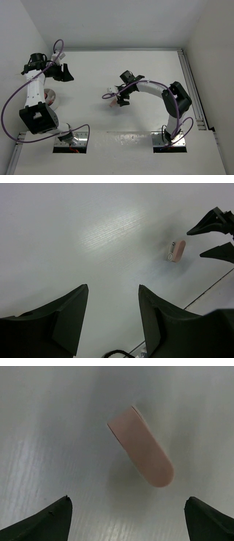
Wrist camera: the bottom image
Question: how long is the eraser located at <141, 447> actually, not in the image
Answer in millimetres.
Answer: 62 mm

Question: would the eraser located at <141, 447> be more than 50 mm across
Reply YES or NO.
Answer: NO

Question: please estimate depth for the eraser located at <141, 447>
Answer in millimetres.
Answer: 161 mm

